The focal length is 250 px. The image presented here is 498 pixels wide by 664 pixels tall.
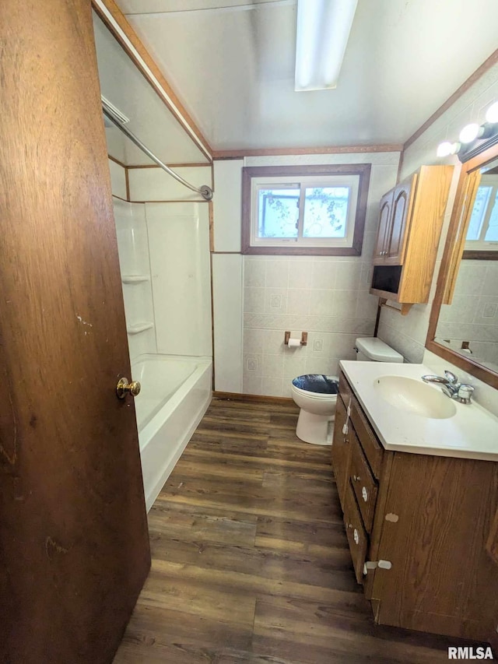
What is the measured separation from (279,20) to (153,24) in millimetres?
518

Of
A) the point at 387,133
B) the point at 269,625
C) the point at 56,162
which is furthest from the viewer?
the point at 387,133

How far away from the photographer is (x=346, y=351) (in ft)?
8.12

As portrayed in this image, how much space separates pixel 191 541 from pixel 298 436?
3.60 feet

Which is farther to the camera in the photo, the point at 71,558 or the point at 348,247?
the point at 348,247

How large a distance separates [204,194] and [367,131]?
1.36 m

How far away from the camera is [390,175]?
2.09 metres

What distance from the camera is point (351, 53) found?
1166mm

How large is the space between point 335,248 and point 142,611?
102 inches

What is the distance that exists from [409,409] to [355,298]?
1.27 m

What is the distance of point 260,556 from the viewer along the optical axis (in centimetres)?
125

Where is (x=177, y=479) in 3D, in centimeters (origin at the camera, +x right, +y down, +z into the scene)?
(-48, 100, 170)

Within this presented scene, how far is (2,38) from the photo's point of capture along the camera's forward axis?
0.47 meters

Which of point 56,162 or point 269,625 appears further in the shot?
point 269,625

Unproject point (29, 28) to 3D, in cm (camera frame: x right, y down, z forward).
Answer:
(-45, -62, 52)

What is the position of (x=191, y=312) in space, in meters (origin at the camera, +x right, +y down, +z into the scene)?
(-0.60, -0.20, 2.61)

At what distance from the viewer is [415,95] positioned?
1.44m

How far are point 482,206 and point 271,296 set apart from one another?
5.15 feet

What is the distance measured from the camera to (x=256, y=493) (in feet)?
5.26

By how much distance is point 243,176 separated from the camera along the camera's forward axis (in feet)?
7.38

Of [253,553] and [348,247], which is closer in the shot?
[253,553]

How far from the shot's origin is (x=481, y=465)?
2.70 feet

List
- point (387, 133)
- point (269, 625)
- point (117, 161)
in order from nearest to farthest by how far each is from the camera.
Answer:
point (269, 625)
point (387, 133)
point (117, 161)
